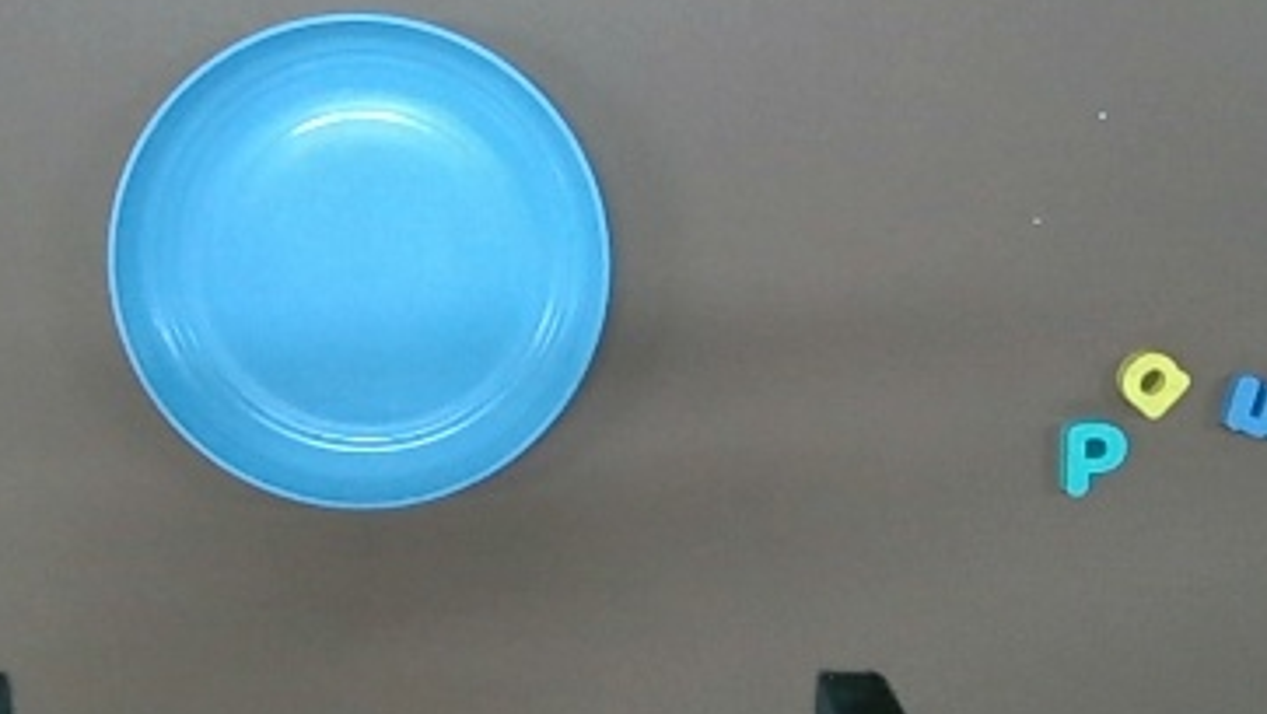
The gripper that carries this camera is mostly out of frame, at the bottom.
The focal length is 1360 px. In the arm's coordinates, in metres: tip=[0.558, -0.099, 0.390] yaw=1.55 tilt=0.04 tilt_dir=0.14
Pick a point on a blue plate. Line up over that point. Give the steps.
Blue plate: at (358, 211)
Spot straight below the gripper: (473, 219)
Error right in the image ≈ -0.046 m
Error up in the image ≈ 0.004 m
Image right, in the arm's axes = (cos(yaw), sin(yaw)) = (cos(1.55), sin(1.55)) = (0.021, 1.000)
Image up, in the arm's axes = (-sin(yaw), cos(yaw)) = (-1.000, 0.021)
Move = error right × image right + error up × image up = -0.046 × (0.021, 1.000) + 0.004 × (-1.000, 0.021) = (-0.005, -0.046) m
Target = tip + move = (0.558, -0.099) + (-0.005, -0.046) = (0.553, -0.145) m
Length of the move = √((-0.005)² + (-0.046)²) = 0.046 m
Lined up to begin with (within 0.02 m)? 0.046 ≥ 0.02, so no
